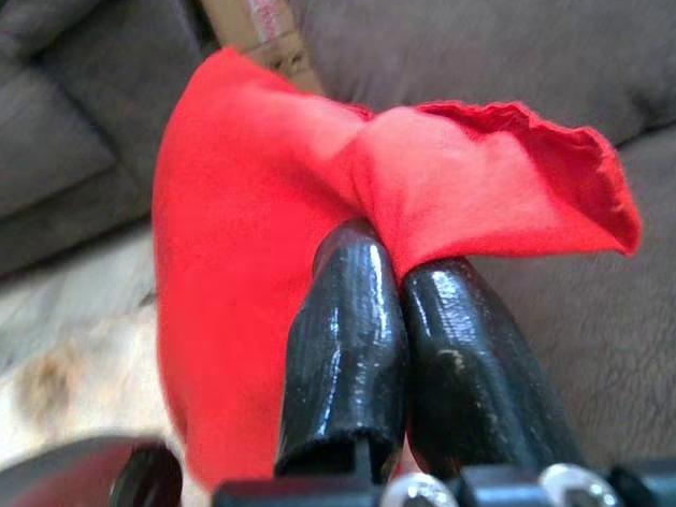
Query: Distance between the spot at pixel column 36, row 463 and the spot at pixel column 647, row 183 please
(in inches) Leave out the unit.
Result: 16.9
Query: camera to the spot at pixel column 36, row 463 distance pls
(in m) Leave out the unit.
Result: 0.312
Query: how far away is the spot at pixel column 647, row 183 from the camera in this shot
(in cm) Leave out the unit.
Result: 22.8
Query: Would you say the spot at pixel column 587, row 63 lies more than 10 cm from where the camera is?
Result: Yes
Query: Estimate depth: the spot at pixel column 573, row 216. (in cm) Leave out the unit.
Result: 7.1
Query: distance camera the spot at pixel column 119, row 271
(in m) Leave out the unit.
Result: 0.936
